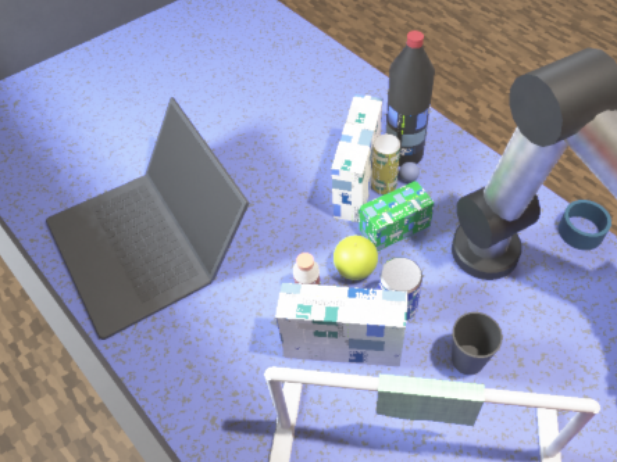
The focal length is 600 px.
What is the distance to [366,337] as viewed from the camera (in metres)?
0.956

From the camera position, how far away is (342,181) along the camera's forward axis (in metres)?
1.127

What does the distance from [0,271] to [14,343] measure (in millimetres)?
313

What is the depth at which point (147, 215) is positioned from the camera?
1.246 meters

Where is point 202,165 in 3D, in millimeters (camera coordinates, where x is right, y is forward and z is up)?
(-193, 1135, 122)

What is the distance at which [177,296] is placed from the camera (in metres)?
1.133

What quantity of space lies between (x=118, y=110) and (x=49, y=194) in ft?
0.880

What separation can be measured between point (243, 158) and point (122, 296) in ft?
1.292

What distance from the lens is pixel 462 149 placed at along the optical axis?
1.321m

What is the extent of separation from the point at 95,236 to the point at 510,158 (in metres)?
0.806

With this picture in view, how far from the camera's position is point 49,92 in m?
1.500

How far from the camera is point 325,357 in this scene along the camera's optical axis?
1.036m

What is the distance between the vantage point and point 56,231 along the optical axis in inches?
48.74

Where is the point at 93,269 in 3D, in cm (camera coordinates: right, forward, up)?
(-39.9, 117.9, -7.2)

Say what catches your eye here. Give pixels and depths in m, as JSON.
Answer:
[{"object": "box", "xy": [342, 323], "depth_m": 0.927}, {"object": "bottle", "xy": [306, 271], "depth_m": 1.058}, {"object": "laptop", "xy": [152, 231], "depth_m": 1.223}]
